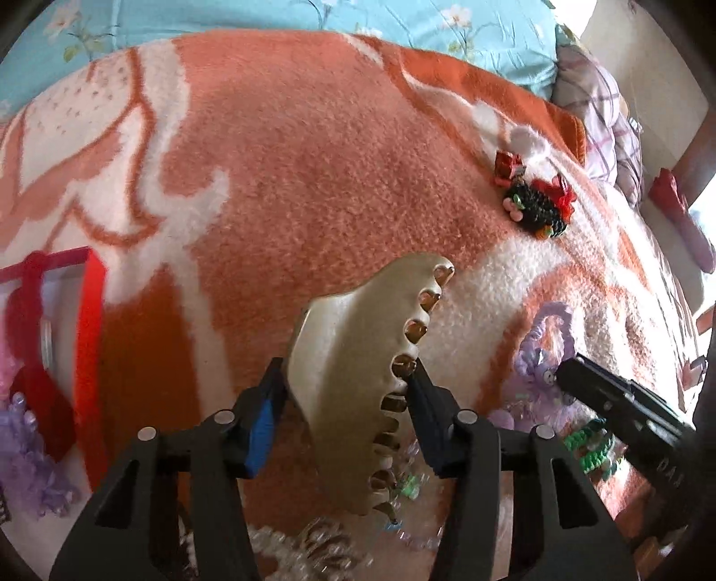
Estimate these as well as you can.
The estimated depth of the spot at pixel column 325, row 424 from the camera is 8.6 centimeters.
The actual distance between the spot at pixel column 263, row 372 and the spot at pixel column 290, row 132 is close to 18.0 centimeters.
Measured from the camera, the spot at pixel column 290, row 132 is 19.3 centimeters away.
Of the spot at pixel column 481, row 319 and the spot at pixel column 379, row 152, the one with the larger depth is the spot at pixel column 379, row 152.
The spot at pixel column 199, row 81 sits 19.1 centimeters from the camera.
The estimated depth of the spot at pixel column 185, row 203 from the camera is 16.9 centimeters.
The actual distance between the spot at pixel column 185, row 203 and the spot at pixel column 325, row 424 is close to 17.6 centimeters.
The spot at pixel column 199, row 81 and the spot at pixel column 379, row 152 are 20.7 centimeters apart.
